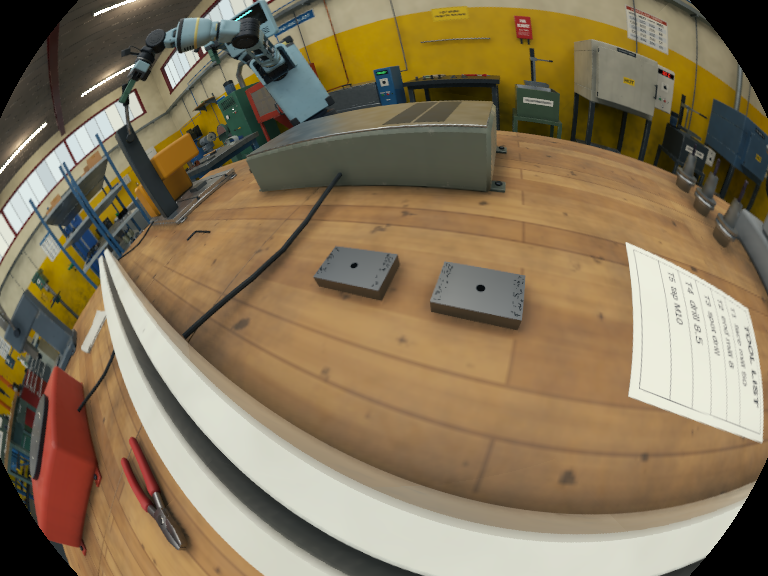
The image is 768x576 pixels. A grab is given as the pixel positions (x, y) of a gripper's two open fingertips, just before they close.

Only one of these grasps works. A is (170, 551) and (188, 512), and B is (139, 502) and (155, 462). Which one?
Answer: B

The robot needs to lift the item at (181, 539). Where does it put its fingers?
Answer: [[143, 514], [163, 469]]

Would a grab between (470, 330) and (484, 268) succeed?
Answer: Yes

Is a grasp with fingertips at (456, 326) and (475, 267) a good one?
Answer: Yes

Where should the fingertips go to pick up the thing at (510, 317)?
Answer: [[430, 291], [525, 309]]

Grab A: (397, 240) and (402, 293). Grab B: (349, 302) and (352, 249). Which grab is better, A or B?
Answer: B

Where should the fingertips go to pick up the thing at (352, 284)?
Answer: [[339, 303], [369, 248]]

